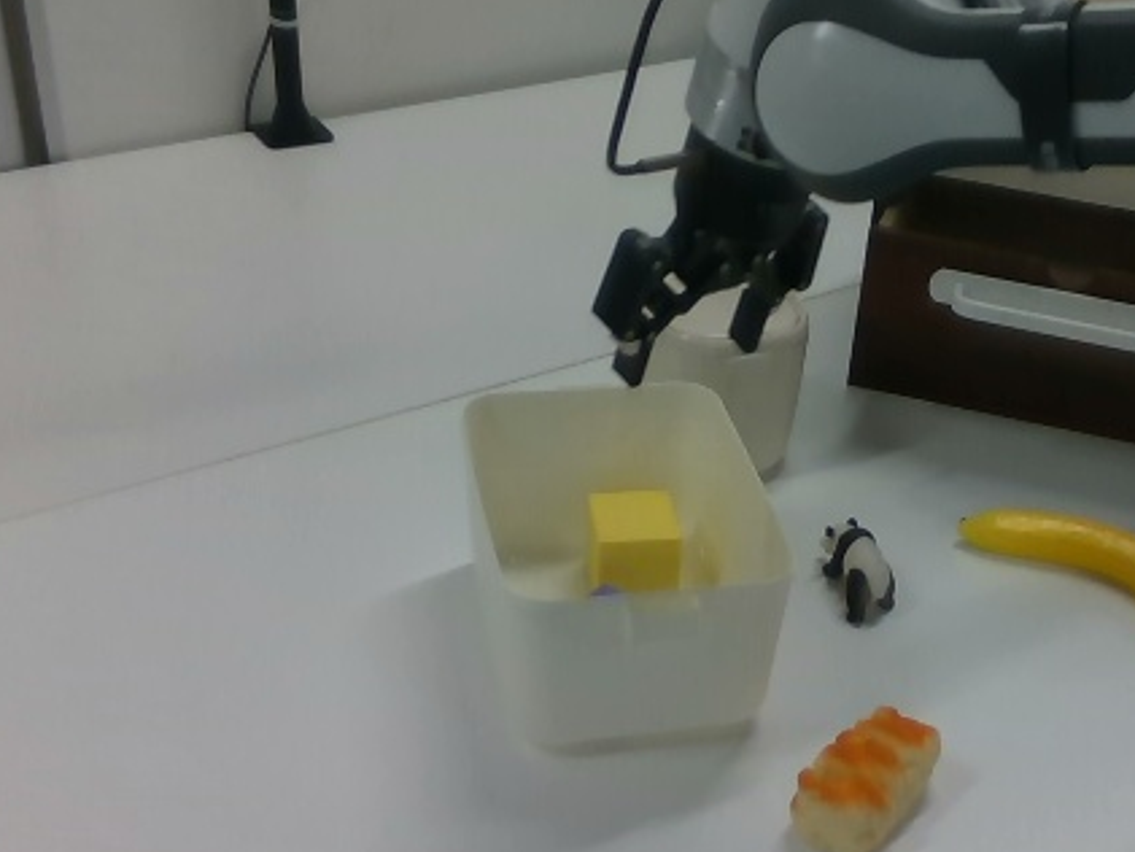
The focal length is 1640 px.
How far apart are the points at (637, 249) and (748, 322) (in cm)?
13.7
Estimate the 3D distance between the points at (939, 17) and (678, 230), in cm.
26.4
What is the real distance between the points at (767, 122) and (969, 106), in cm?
9.5
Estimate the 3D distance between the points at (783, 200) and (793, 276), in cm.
11.6
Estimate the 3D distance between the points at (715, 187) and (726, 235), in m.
0.029
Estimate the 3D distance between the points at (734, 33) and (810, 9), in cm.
13.1
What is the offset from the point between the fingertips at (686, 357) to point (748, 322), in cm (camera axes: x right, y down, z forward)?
3.7, -2.2, 1.4
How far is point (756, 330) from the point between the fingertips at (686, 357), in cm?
4.7
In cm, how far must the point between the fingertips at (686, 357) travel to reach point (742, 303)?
5.0
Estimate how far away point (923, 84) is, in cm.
67.3
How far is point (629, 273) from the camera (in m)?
0.893
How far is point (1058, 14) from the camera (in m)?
0.649
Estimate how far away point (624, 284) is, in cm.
89.6
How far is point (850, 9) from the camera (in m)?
0.683
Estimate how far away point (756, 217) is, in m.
0.878
